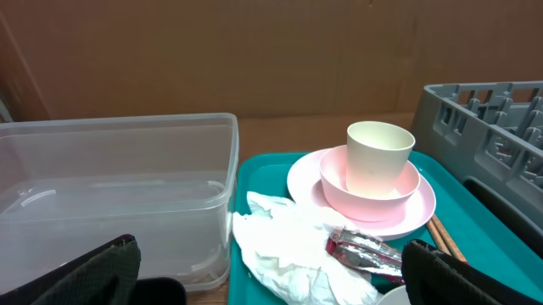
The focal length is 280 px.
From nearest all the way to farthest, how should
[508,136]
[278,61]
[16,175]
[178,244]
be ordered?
[178,244]
[508,136]
[16,175]
[278,61]

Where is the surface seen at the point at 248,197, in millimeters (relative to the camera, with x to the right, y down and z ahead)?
(-29, 54, 335)

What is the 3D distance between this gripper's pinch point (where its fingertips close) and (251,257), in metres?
0.188

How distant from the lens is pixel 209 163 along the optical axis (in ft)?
1.309

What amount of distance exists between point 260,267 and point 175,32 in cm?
47.2

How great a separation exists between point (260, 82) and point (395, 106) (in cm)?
31.0

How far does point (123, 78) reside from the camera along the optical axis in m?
0.574

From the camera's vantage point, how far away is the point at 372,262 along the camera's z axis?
0.240 m

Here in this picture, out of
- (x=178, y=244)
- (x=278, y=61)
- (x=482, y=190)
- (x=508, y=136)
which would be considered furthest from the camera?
(x=278, y=61)

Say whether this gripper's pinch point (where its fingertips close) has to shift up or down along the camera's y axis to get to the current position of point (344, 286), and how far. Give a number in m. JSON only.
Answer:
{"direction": "down", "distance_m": 0.078}

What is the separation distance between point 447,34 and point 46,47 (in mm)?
800

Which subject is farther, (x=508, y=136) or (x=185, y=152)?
(x=185, y=152)

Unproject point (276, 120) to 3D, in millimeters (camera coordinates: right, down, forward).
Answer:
(8, -71, 606)

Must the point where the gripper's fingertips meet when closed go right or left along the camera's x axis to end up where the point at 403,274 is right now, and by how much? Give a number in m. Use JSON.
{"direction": "right", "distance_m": 0.047}

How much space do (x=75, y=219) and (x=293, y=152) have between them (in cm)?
33.7

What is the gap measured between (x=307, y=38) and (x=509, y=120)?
1.338 ft

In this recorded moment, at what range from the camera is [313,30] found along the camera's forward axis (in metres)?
0.536

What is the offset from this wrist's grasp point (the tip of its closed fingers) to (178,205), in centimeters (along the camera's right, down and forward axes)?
(-7.3, 0.7, 12.1)

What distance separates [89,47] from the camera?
1.781 feet

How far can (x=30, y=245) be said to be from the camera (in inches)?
8.94

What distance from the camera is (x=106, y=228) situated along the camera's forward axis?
0.221 m

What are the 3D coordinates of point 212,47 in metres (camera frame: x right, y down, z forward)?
(-0.119, -0.210, 0.548)

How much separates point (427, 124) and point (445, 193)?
0.130 meters

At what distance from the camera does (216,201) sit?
217mm

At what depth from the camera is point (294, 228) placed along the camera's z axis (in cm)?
29.7

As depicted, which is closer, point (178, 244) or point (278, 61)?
point (178, 244)

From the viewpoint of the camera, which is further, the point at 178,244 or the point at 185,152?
the point at 185,152
